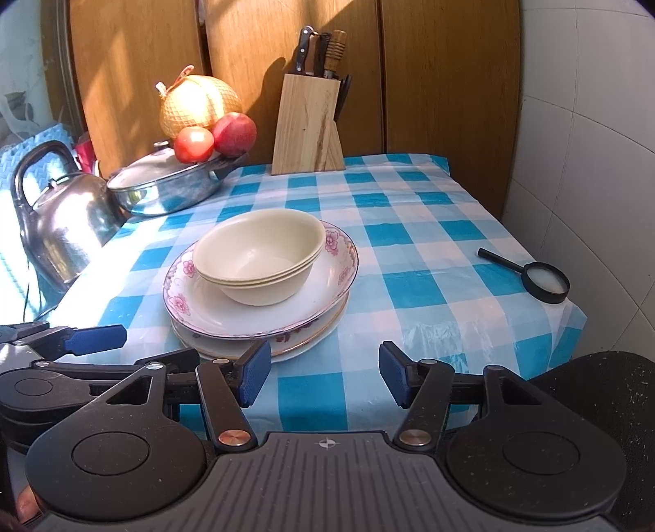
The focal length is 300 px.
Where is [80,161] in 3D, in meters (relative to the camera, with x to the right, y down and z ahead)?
(-0.748, -0.350, 0.657)

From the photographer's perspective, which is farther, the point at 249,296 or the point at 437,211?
the point at 437,211

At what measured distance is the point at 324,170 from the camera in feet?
1.999

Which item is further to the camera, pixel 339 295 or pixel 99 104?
pixel 99 104

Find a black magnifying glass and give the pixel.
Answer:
[540,280]

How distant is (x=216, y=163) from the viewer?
0.491 meters

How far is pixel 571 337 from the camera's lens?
0.275 metres

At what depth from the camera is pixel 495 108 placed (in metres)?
0.584

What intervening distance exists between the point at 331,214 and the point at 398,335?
242 millimetres

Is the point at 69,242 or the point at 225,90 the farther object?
the point at 225,90

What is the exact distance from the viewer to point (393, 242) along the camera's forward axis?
0.376 meters

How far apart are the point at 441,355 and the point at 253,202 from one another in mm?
393

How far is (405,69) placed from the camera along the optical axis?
1.761 ft

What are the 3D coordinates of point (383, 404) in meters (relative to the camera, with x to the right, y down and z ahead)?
(0.046, 0.101, 0.224)

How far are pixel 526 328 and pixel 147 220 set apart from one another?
0.596m

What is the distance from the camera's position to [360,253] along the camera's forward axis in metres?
0.358

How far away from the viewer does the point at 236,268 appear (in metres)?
0.280

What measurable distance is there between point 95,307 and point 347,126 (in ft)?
1.963
